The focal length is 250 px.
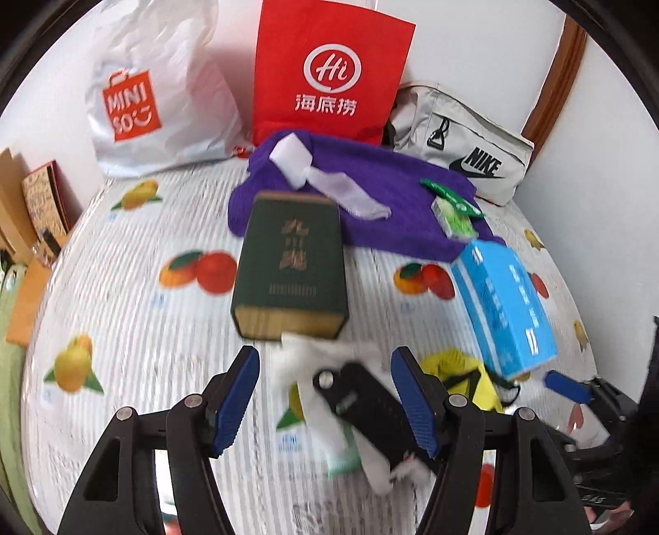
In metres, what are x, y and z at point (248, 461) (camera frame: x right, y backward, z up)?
(-0.057, -0.147, -0.130)

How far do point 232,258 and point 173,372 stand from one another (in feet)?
0.415

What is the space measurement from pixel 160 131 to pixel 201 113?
60mm

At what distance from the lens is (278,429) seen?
0.167 metres

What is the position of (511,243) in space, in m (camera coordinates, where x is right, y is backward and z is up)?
(0.352, -0.379, 0.080)

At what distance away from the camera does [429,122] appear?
14.02 inches

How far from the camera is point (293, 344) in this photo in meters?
0.194

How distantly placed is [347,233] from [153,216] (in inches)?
9.52

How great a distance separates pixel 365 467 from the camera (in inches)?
5.58

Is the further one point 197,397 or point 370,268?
point 370,268

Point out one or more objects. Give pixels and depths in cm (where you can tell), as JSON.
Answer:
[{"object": "red paper bag", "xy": [334, 70], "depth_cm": 27.3}, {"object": "grey Nike bag", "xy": [461, 144], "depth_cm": 35.7}, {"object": "blue tissue box", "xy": [503, 305], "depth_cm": 20.8}, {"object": "white sponge", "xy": [288, 159], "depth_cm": 28.0}, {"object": "white plastic bag", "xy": [157, 95]}, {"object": "crumpled white tissue", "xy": [313, 358], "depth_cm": 18.8}]

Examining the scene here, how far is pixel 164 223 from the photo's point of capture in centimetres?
25.3

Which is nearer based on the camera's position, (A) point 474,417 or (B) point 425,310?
(A) point 474,417

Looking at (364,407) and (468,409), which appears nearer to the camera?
(468,409)

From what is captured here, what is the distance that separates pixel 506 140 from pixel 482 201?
153 millimetres

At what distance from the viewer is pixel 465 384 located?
189 mm

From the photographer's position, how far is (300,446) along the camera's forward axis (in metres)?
0.162

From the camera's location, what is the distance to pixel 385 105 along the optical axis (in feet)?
1.092
